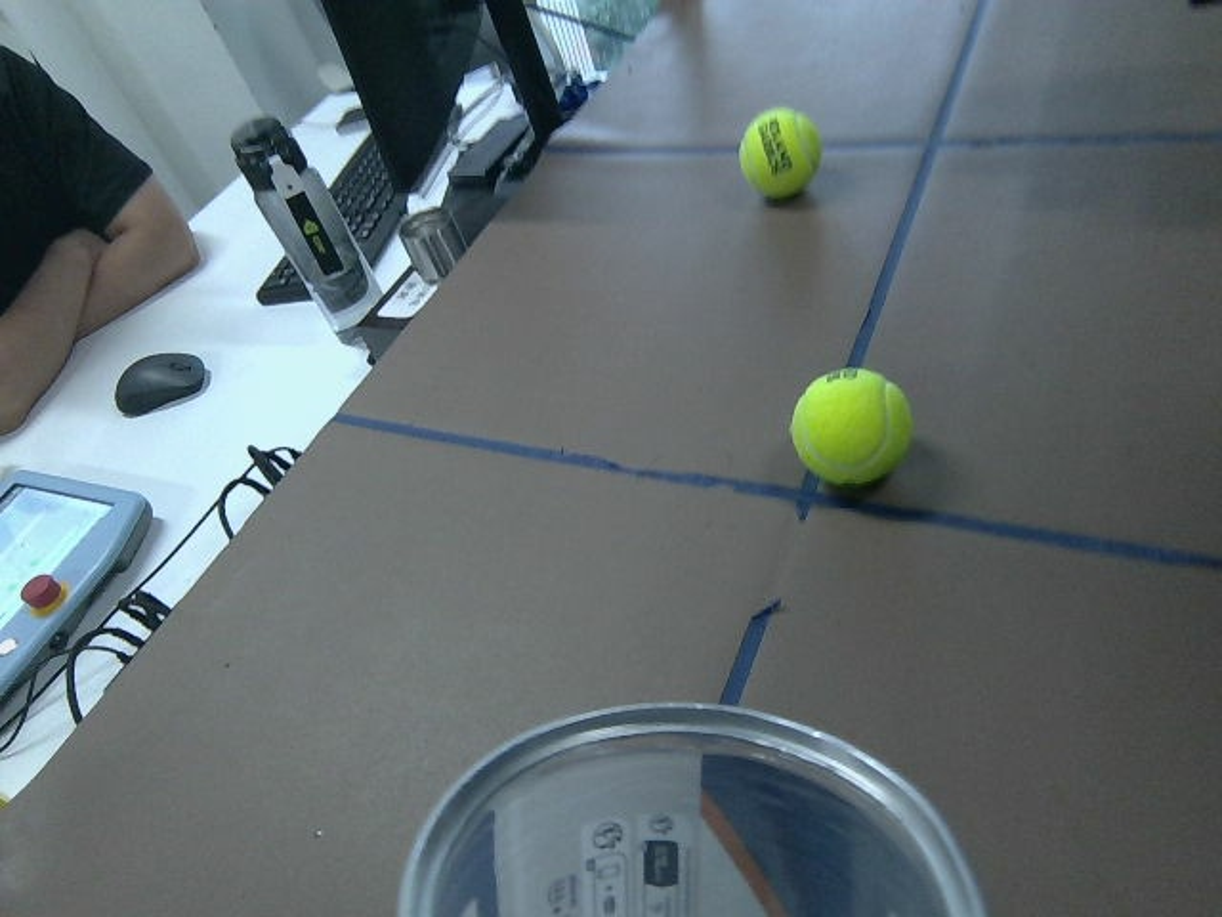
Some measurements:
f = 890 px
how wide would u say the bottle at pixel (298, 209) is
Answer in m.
about 0.065 m
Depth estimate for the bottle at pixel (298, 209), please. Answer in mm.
about 873 mm
